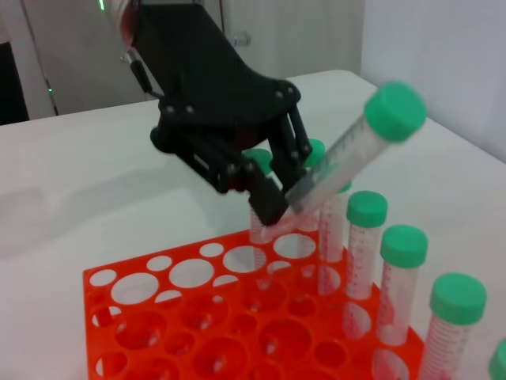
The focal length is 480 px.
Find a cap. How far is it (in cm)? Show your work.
Pixel: (459, 296)
Opposite edges: (452, 323), (464, 274)
Span in pixels = √((464 − 452)² + (323 − 274)²) = 50 px
Real span ≈ 2.2 cm
Distance = focal length × real span / span in pixels = 480 × 2.2 / 50 = 21.1 cm
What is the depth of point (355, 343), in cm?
26.2
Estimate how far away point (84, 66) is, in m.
1.662
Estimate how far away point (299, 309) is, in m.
0.294
